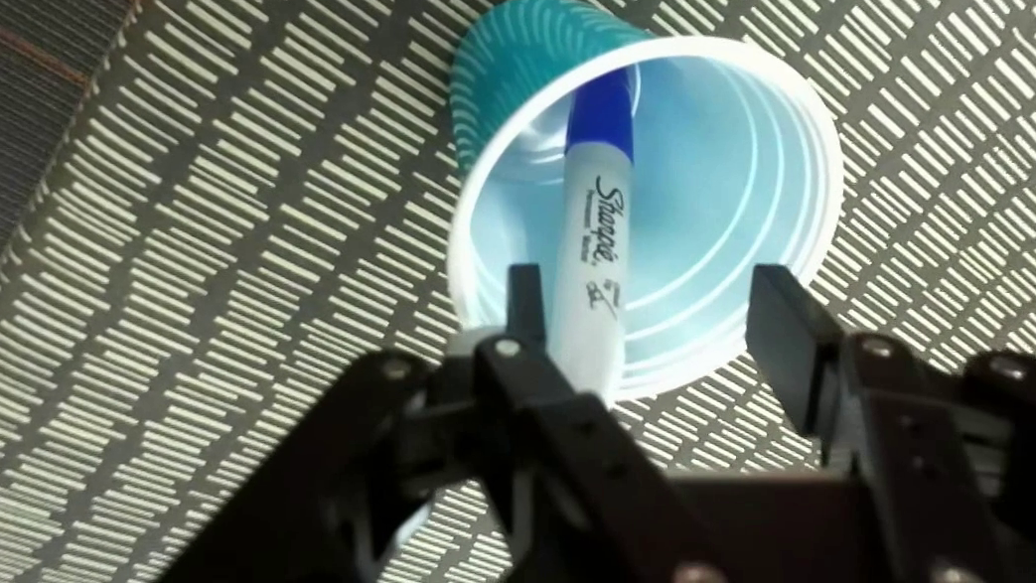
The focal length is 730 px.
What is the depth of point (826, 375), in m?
0.131
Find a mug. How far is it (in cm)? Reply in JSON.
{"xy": [705, 196], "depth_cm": 20.8}
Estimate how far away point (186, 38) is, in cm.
23.8
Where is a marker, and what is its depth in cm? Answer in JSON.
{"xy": [599, 215], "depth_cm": 20.0}
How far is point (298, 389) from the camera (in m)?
0.314
